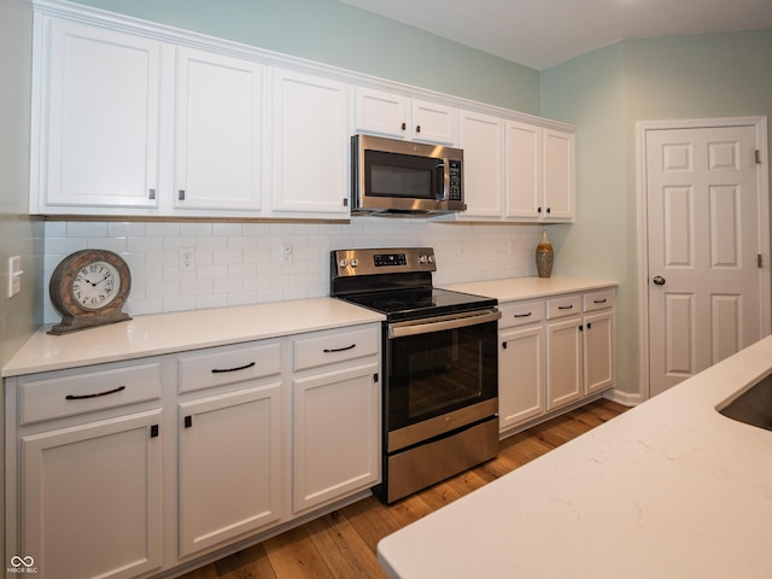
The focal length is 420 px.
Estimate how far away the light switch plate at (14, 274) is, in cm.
134.4
